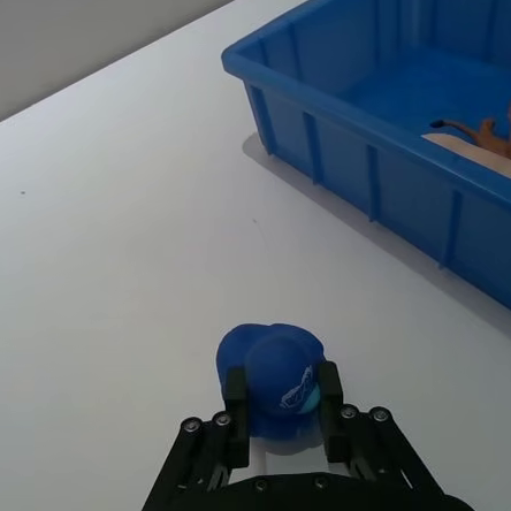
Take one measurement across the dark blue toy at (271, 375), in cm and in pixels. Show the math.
Actual size ≈ 4.2 cm
Endpoints: (271, 325), (271, 437)
Size in pixels = 437 − 325 = 112 px
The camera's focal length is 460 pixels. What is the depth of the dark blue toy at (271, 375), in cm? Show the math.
Depth = focal length × actual size ÷ size in pixels = 460 × 4.2 ÷ 112 = 17.2 cm
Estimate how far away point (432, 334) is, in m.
0.200
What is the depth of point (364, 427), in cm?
15.0
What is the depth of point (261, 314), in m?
0.226
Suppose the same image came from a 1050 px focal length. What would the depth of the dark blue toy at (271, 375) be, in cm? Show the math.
Depth = focal length × actual size ÷ size in pixels = 1050 × 4.2 ÷ 112 = 39.4 cm
